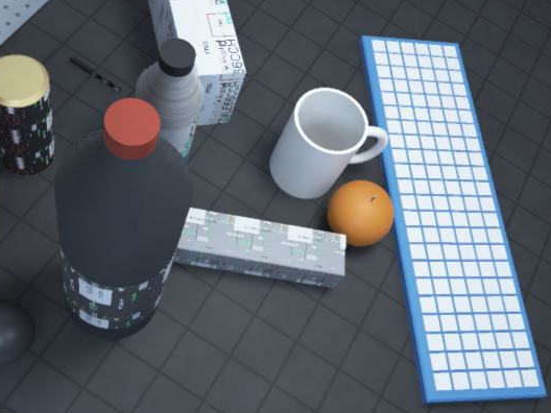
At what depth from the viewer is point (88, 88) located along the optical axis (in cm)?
72.1

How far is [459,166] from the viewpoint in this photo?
0.78 meters

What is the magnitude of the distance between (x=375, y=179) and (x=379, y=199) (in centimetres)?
8.7

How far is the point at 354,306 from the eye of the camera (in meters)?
0.69

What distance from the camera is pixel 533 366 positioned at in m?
0.69

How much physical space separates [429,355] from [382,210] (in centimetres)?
14.9

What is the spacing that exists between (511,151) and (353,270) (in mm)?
271

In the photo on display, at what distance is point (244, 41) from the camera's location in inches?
31.47

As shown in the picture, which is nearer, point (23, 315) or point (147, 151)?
point (147, 151)

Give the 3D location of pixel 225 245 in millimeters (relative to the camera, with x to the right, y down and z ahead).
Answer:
(-47, 37, 643)

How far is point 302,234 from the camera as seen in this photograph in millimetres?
668

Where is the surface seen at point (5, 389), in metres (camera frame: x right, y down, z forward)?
(-0.232, 0.158, 0.579)

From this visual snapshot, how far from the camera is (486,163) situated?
2.602ft

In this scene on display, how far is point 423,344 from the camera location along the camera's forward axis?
26.71 inches

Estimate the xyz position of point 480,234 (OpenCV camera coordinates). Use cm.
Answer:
(22.2, 3.0, 74.6)

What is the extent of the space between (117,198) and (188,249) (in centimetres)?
24.6

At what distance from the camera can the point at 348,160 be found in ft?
2.19

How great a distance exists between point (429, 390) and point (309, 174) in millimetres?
238

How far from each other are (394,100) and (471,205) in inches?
5.87
